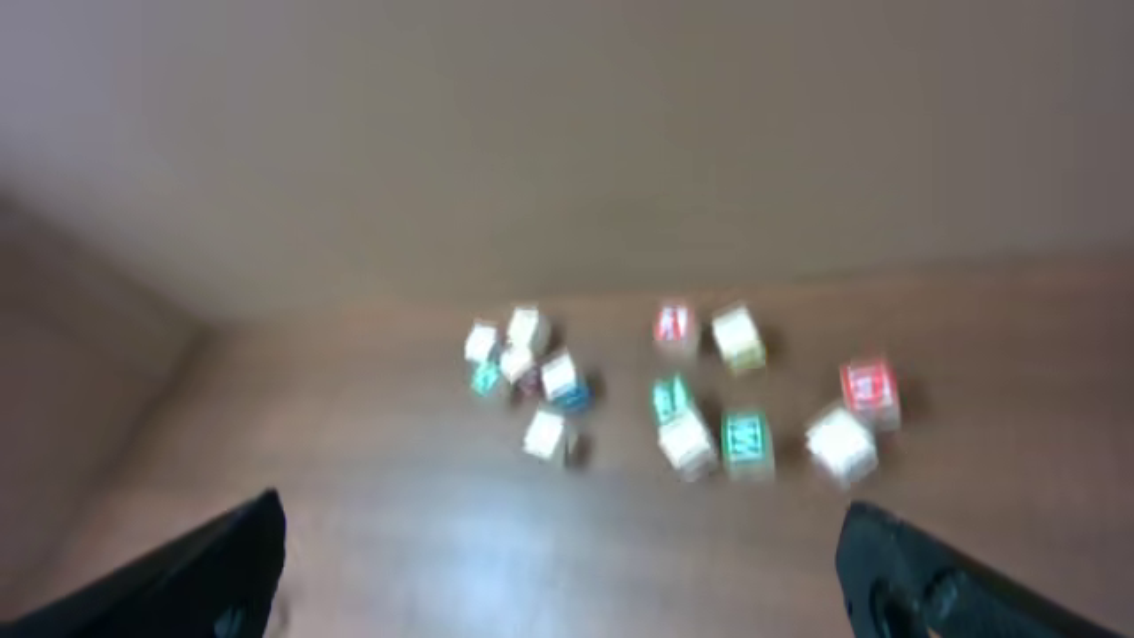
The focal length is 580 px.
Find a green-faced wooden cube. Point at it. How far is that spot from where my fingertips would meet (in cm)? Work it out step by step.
Where the fingertips would meet: at (560, 528), depth ≈ 9.5 cm
Green-faced wooden cube: at (746, 435), depth ≈ 39.5 cm
Forward = object depth − fingertip depth = 39.5 − 9.5 = 30.0 cm
Right of the fingertips ≈ 12.8 cm
Down from the fingertips ≈ 4.6 cm
Distance = √(forward² + right² + down²) = √(30.0² + 12.8² + 4.6²) = 32.9 cm
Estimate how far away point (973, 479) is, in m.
0.35
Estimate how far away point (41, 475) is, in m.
0.80
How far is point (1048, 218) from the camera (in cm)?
38.4
